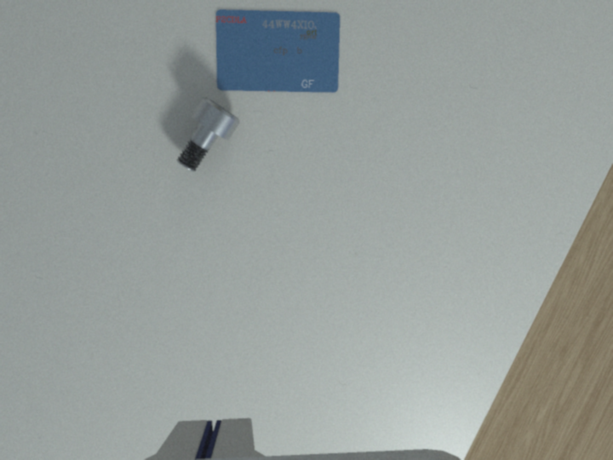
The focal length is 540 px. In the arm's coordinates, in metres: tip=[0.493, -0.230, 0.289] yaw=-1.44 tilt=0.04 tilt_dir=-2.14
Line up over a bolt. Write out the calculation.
Bolt: pixel (207, 131)
Spot straight below the gripper: (262, 224)
Gap right in the image ≈ -0.032 m
Gap up in the image ≈ 0.071 m
Image right, in the arm's axes = (cos(yaw), sin(yaw)) = (cos(-1.44), sin(-1.44)) = (0.130, -0.991)
Image up, in the arm's axes = (-sin(yaw), cos(yaw)) = (0.991, 0.130)
Move = gap right × image right + gap up × image up = -0.032 × (0.130, -0.991) + 0.071 × (0.991, 0.130) = (0.066, 0.041) m
Target = tip + move = (0.493, -0.230) + (0.066, 0.041) = (0.559, -0.189) m
Distance to move = √(0.066² + 0.041²) = 0.078 m
Lined up to begin with (within 0.02 m)? 0.078 ≥ 0.02, so no
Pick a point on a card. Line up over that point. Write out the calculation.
Card: pixel (277, 50)
Spot straight below the gripper: (262, 224)
Gap right in the image ≈ 0.018 m
Gap up in the image ≈ 0.124 m
Image right, in the arm's axes = (cos(yaw), sin(yaw)) = (cos(-1.44), sin(-1.44)) = (0.130, -0.991)
Image up, in the arm's axes = (-sin(yaw), cos(yaw)) = (0.991, 0.130)
Move = gap right × image right + gap up × image up = 0.018 × (0.130, -0.991) + 0.124 × (0.991, 0.130) = (0.125, -0.002) m
Target = tip + move = (0.493, -0.230) + (0.125, -0.002) = (0.618, -0.232) m
Distance to move = √(0.125² + (-0.002)²) = 0.125 m
Lined up to begin with (within 0.02 m)? 0.125 ≥ 0.02, so no
